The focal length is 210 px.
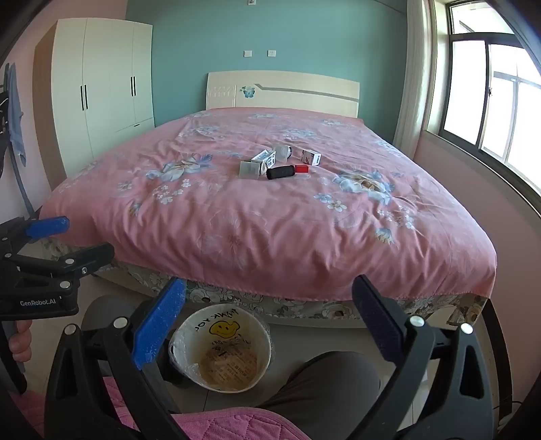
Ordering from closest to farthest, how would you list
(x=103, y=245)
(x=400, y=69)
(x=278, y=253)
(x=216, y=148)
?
(x=103, y=245), (x=278, y=253), (x=216, y=148), (x=400, y=69)

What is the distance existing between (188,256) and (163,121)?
2.801m

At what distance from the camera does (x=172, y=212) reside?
44.5 cm

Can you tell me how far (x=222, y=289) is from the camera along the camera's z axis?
51.2 centimetres

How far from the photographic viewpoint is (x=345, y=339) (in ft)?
2.307

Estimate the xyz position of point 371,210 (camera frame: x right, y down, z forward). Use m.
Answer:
(0.262, -0.029, 0.483)

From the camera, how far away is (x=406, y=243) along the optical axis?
0.397 meters

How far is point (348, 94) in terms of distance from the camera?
1.906m

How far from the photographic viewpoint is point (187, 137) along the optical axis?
1010 mm

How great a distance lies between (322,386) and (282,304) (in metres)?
0.272

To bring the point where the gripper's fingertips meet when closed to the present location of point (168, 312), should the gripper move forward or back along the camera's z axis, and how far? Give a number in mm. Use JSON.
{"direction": "back", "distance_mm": 38}

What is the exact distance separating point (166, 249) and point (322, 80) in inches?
92.11

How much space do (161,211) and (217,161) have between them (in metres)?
0.312

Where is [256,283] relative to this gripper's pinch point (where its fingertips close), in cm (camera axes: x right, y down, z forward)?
(-2.7, 9.8, 31.3)

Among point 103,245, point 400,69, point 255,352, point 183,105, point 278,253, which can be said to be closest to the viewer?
point 103,245

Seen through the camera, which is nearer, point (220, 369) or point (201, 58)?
point (220, 369)

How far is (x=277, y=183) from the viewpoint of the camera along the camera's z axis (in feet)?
1.848

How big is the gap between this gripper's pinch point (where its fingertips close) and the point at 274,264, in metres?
0.290

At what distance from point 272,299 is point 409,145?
2132 mm

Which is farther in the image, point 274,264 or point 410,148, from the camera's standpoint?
point 410,148

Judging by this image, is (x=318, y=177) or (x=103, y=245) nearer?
(x=103, y=245)

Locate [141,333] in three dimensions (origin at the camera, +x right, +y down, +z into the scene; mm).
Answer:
(-53, 46, 65)

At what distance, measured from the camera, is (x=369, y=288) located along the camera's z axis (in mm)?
95

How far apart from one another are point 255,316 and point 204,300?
15.3cm

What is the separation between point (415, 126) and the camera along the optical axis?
60.69 inches

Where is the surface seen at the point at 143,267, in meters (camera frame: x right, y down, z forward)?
(-0.346, 0.127, 0.490)

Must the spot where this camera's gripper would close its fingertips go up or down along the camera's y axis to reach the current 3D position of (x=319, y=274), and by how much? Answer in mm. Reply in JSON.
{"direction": "down", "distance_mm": 71}
